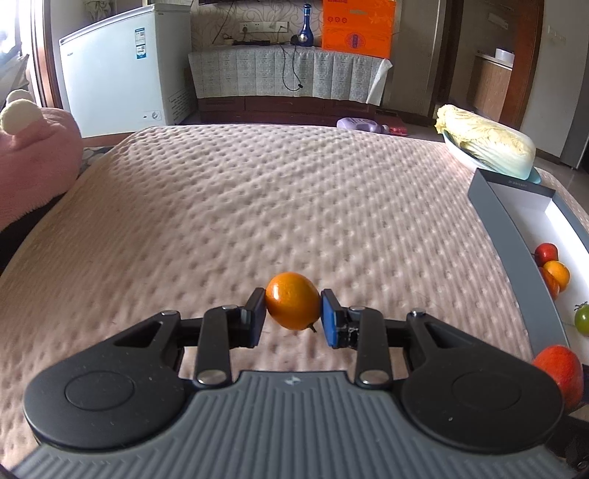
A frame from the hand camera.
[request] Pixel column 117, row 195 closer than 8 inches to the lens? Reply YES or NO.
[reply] NO
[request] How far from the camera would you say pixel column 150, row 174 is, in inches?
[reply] The camera is 12.6 inches from pixel column 150, row 174.
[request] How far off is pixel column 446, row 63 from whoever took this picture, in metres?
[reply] Estimated at 2.498 metres.
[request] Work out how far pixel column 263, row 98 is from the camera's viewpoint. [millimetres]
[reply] I'd estimate 1577 millimetres.
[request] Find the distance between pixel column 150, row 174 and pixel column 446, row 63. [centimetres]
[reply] That's roughly 357.4 centimetres.
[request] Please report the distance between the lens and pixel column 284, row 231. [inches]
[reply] The camera is 9.9 inches from pixel column 284, row 231.
